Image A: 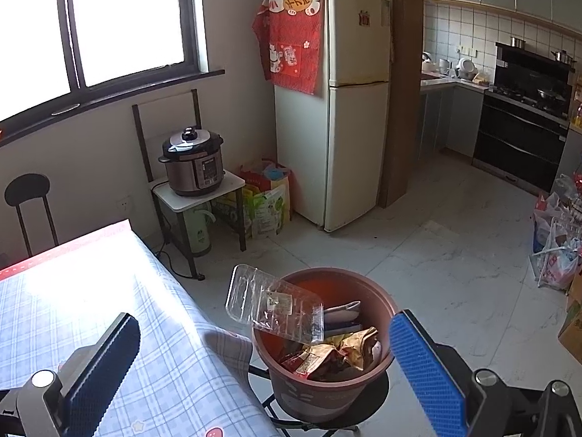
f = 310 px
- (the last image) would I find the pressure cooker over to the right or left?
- left
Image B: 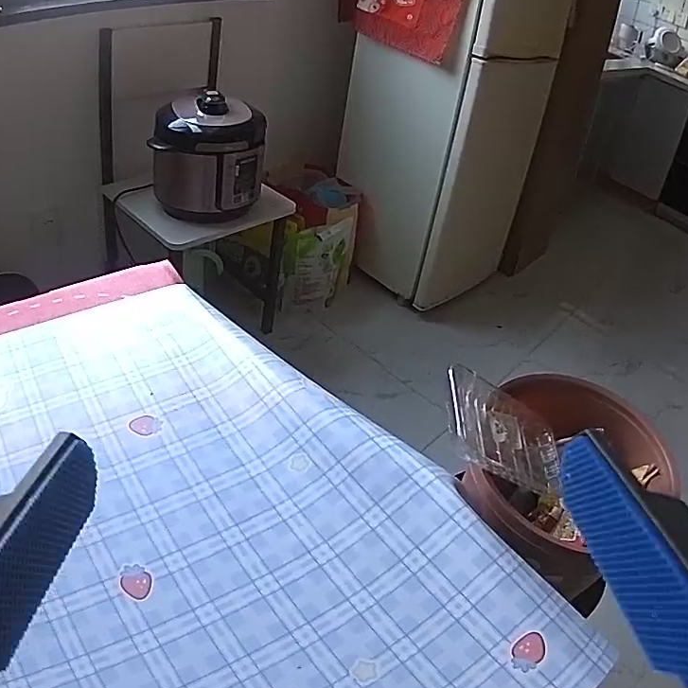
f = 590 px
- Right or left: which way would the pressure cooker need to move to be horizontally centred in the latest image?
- right
